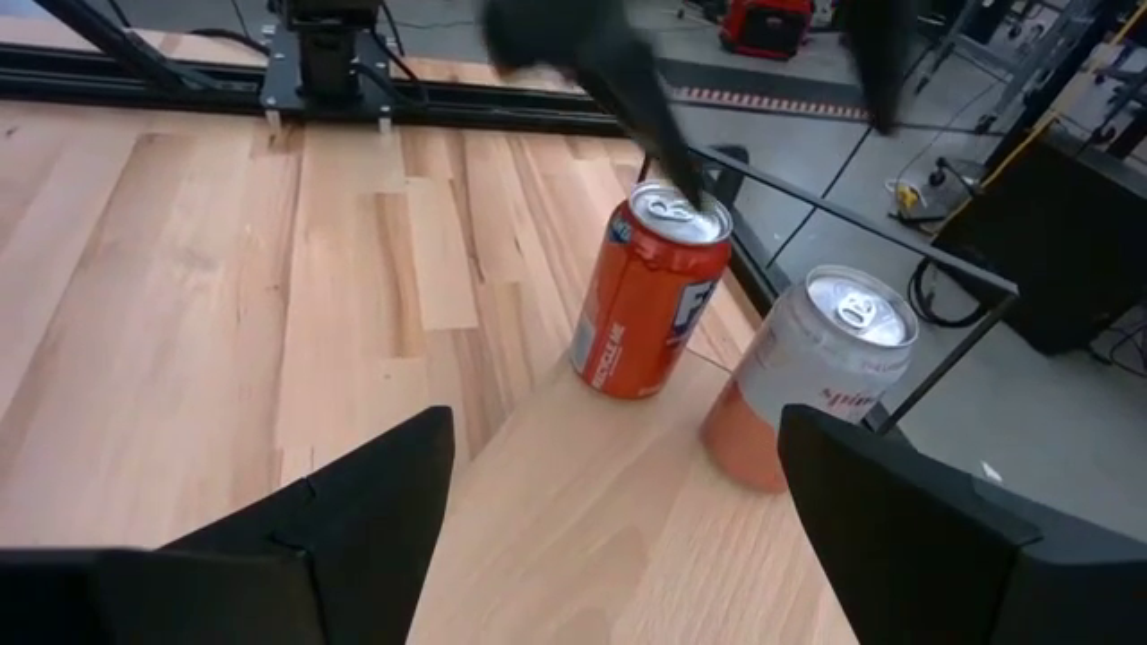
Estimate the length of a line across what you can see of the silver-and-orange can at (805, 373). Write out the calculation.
Actual span ≈ 13.1 cm
Opposite edges: (719, 469), (887, 284)
Apparent span = √((887 − 719)² + (469 − 284)²) = 250 px
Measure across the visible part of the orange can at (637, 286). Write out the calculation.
Actual span ≈ 6.1 cm
Opposite edges: (596, 268), (701, 314)
Apparent span = √((701 − 596)² + (314 − 268)²) = 115 px
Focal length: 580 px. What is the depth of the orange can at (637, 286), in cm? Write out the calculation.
Depth = focal length × actual span / apparent span = 580 × 6.1 / 115 = 30.8 cm
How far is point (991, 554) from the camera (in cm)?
6.0
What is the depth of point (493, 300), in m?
0.469
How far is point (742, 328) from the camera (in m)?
0.508
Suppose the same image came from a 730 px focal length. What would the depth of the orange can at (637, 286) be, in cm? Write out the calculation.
Depth = focal length × actual span / apparent span = 730 × 6.1 / 115 = 38.7 cm
